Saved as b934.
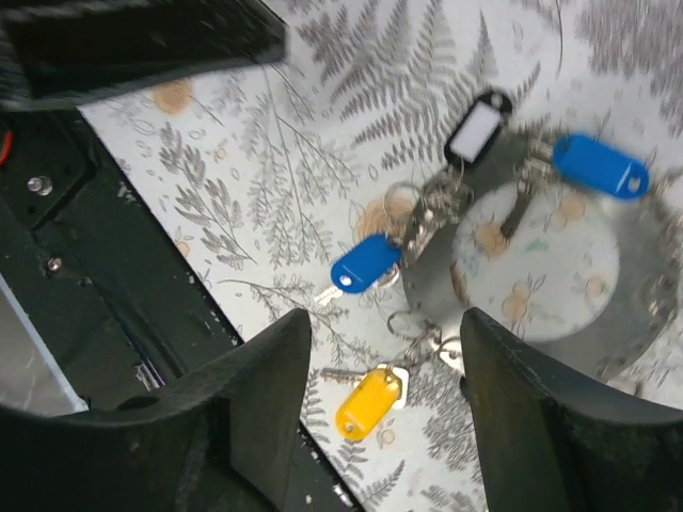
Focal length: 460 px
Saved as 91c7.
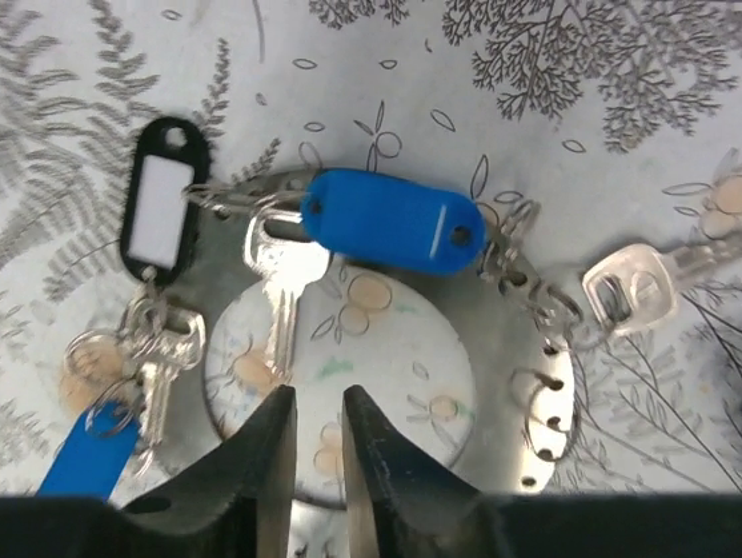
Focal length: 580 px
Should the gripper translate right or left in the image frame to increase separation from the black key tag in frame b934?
Left.
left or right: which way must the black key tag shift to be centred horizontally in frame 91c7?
Right.
